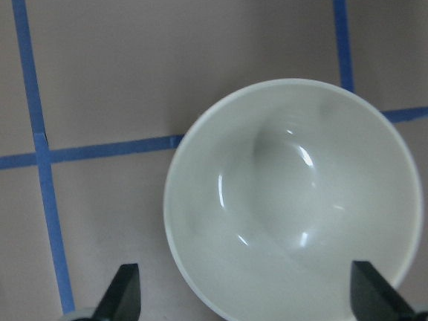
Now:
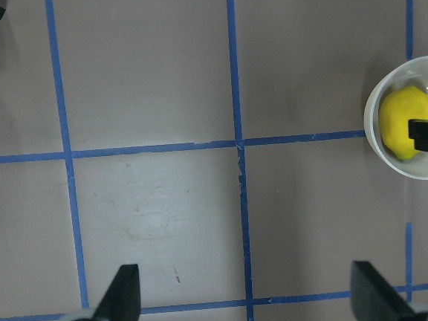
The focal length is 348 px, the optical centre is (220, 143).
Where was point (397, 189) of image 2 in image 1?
out of view
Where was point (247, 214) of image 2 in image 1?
out of view
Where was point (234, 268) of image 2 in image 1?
out of view
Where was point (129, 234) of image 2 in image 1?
out of view
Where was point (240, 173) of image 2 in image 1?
out of view
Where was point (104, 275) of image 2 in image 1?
out of view
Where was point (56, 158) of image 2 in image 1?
out of view
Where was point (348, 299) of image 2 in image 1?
out of view
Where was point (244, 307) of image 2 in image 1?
out of view
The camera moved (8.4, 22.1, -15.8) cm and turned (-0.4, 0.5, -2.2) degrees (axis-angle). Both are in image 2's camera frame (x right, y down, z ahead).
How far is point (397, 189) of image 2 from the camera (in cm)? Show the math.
In image 1: out of view, so can't triangulate
Depth ~ 51.0 cm
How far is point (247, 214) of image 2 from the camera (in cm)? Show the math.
In image 1: out of view, so can't triangulate
Depth ~ 50.7 cm
